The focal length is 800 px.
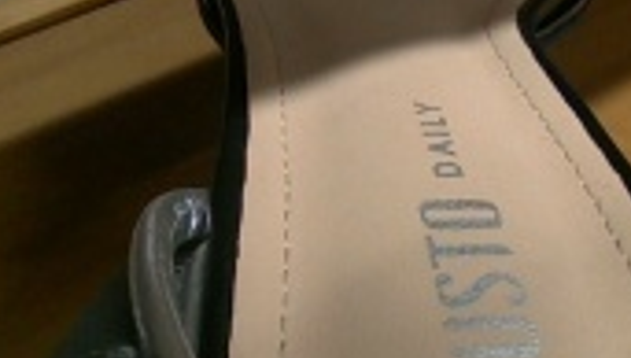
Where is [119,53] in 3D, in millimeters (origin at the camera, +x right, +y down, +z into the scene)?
(-63, -40, 267)

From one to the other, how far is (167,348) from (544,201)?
0.046 metres

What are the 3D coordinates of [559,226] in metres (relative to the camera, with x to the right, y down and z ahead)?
(0.028, 0.005, 0.089)

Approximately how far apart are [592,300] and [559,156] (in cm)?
2.3

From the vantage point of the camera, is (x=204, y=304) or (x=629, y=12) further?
(x=629, y=12)

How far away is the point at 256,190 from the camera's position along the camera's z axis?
96mm

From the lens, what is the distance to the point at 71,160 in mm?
235

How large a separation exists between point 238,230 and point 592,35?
204mm

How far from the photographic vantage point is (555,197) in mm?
93

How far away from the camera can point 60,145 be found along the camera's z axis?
240 mm

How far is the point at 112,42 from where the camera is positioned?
271 millimetres

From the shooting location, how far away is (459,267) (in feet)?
0.282

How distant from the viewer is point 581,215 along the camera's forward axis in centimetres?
9.0

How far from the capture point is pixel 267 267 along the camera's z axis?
88 millimetres

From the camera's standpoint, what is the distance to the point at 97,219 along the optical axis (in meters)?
0.220

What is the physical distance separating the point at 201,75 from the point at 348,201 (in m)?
0.172

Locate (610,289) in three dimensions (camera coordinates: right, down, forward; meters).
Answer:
(0.032, 0.012, 0.083)

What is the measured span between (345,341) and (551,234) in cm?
2.7

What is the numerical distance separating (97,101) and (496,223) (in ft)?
0.610

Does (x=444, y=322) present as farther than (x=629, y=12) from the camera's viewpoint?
No
